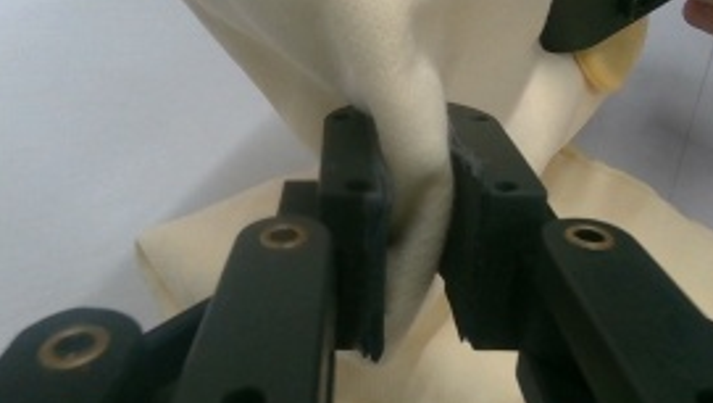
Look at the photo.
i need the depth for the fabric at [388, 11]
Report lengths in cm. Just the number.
9.2
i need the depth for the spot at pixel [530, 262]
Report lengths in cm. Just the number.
8.0
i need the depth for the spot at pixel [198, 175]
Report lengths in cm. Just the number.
19.6
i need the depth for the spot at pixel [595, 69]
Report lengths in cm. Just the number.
16.5
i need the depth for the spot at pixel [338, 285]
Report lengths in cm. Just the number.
8.5
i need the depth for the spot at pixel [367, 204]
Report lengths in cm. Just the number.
8.1
